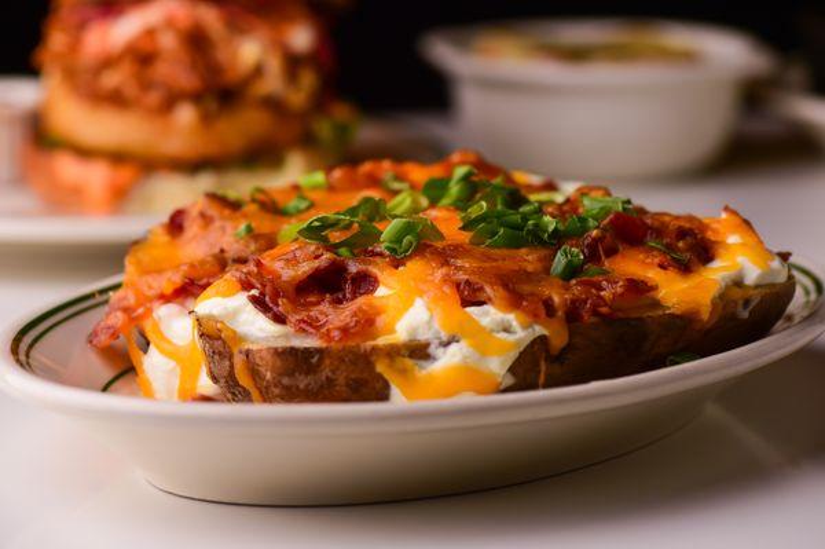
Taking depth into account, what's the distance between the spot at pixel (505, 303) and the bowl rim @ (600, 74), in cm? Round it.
39 cm
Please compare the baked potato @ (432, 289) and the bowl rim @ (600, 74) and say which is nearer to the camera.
the baked potato
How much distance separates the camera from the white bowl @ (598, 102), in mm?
806 mm
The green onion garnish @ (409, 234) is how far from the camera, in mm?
435 mm
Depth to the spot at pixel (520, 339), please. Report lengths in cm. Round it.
41 cm
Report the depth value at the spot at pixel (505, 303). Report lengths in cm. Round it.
41 cm
